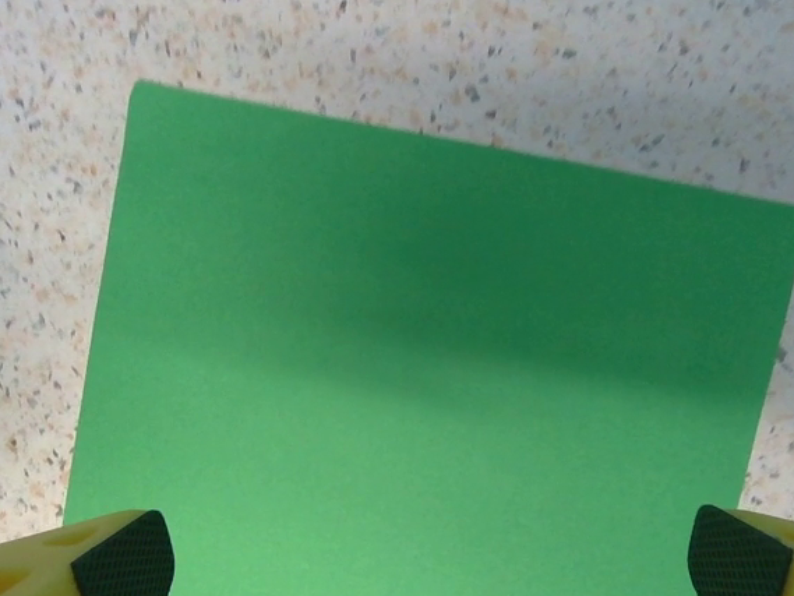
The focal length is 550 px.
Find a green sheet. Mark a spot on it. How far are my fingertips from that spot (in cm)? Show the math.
Where the fingertips would meet: at (431, 537), depth ≈ 9.3 cm
Green sheet: at (429, 391), depth ≈ 15.8 cm
Ahead = object depth - fingertip depth = 15.8 - 9.3 = 6.5 cm
Right of the fingertips ≈ 0.0 cm
Down from the fingertips ≈ -1.8 cm
Total distance = sqrt(ahead^2 + right^2 + down^2) = sqrt(6.5^2 + 0.0^2 + (-1.8)^2) = 6.7 cm
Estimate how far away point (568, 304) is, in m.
0.154
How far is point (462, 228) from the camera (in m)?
0.155
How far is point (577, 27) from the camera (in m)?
0.149
